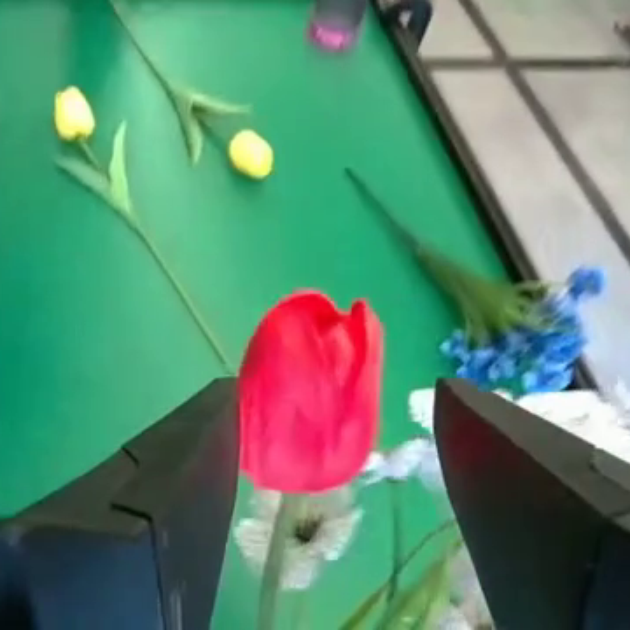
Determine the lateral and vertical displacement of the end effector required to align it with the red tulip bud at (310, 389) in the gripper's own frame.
left by 0.4 centimeters, then up by 0.2 centimeters
